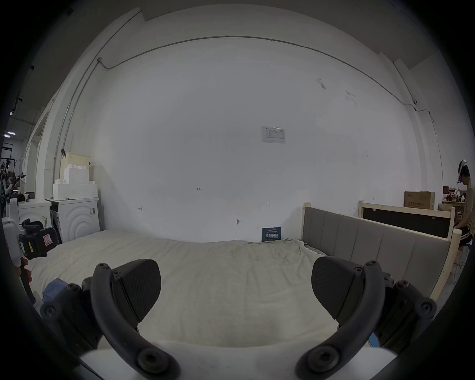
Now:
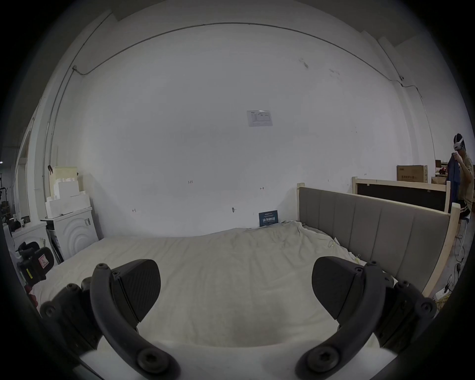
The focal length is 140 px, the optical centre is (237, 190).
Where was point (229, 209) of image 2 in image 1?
[233, 221]
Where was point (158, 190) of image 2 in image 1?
[167, 192]
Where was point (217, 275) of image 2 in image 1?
[213, 282]
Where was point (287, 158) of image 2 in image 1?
[296, 176]
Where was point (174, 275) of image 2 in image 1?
[170, 276]
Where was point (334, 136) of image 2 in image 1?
[344, 159]
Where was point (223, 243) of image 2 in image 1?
[223, 253]
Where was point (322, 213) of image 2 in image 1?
[324, 234]
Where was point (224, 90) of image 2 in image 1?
[242, 104]
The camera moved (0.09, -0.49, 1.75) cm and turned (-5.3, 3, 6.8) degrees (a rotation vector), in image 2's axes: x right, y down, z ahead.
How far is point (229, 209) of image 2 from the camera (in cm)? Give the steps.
Match in image 1: (233, 221)
Lens distortion: small
With the camera's turn undone = (233, 221) rotated by (5.3, -3, -6.8) degrees = (229, 208)
Disparity in y = 208 − 209 = -1 px, too small to triangulate
Depth ≈ 120.9 cm
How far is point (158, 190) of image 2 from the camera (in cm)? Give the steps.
Match in image 1: (167, 192)
Lens distortion: too large to triangulate
Depth ≈ 114.3 cm
